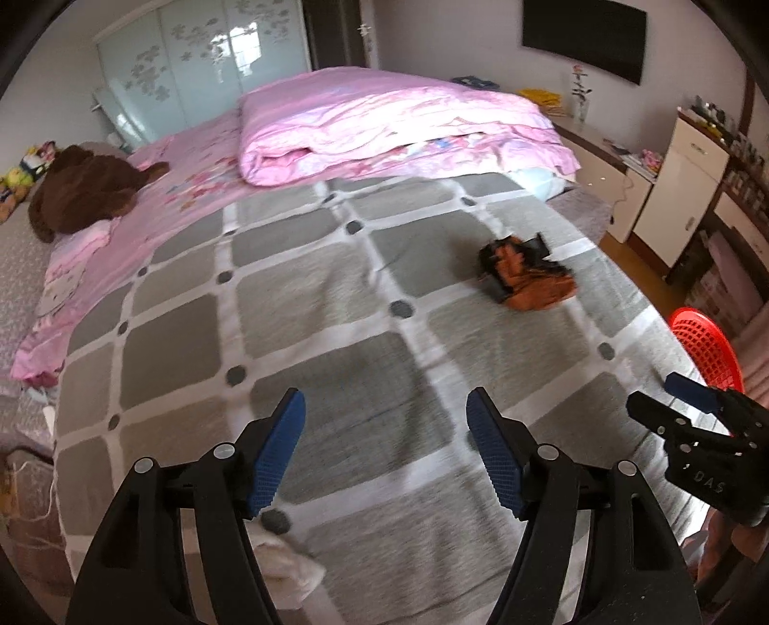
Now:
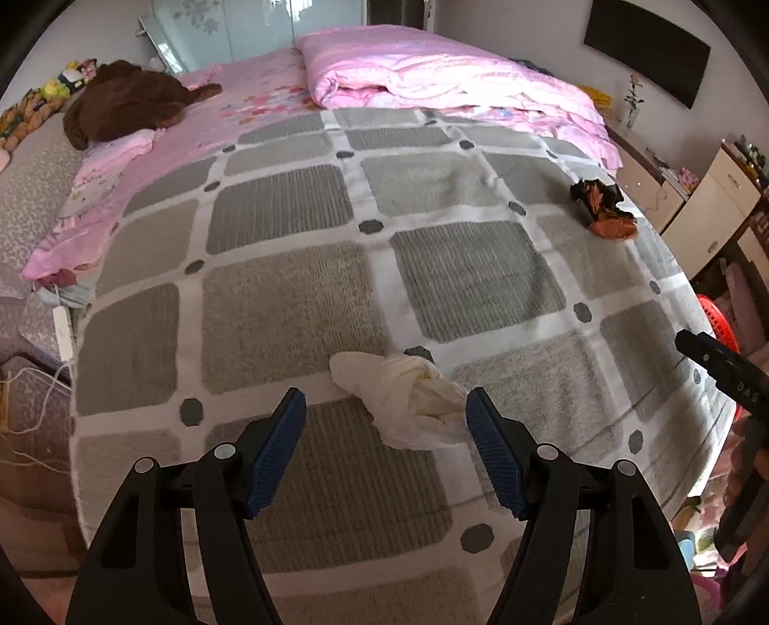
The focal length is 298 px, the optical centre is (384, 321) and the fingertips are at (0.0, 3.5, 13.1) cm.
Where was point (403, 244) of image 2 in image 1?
[261, 397]
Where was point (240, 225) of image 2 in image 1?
[141, 376]
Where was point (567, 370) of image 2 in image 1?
[448, 518]
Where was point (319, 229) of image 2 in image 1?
[194, 382]
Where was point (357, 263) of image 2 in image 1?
[220, 424]
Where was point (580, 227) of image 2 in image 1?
[492, 306]
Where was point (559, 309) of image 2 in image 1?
[441, 446]
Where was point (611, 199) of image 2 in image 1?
[532, 257]
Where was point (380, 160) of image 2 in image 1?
[256, 278]
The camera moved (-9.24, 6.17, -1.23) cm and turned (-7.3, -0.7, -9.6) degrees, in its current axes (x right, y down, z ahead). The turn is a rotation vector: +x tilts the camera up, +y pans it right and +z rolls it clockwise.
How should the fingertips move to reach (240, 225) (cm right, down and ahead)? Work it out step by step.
Match in image 1: (141, 376)
Lens distortion: too large to triangulate
Depth by eye ≈ 19.5 cm
Right of the camera ≈ -10.7 cm
Down from the camera ≈ -7.1 cm
Offset = (right, down, depth) - fingertips = (-10.7, -7.1, 19.5) - (0.0, 3.5, 13.1) = (-10.7, -10.6, 6.4) cm
Between the fingers? no
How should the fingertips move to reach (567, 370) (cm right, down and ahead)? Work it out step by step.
Match in image 1: (448, 518)
Lens distortion: too large to triangulate
Depth by eye ≈ 15.4 cm
Right of the camera ≈ 11.1 cm
Down from the camera ≈ 3.0 cm
Offset = (right, down, depth) - fingertips = (11.1, 3.0, 15.4) - (0.0, 3.5, 13.1) = (11.1, -0.5, 2.3) cm
Between the fingers? no
